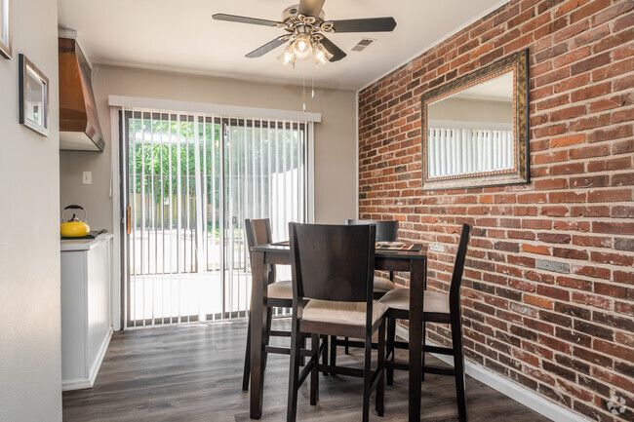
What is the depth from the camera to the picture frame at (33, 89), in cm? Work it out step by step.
Edges: (21, 53), (46, 137)
Physical size across the line of sight ≈ 34.3 cm
Size in pixels = √((46 - 21)² + (137 - 53)²) = 88 px
Focal length ≈ 400 px
Distance from the camera = focal length · physical size / size in pixels = 400 · 34.3 / 88 = 155.9 cm
